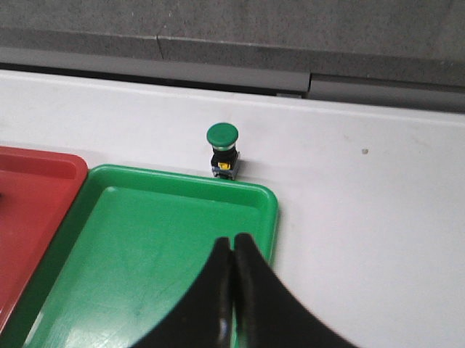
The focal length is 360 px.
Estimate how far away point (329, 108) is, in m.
0.543
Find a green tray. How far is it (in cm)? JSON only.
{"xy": [144, 228], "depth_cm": 43.6}
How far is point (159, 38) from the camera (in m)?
0.517
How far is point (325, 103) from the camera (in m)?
0.549
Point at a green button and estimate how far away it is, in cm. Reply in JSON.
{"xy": [221, 134], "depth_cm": 42.1}
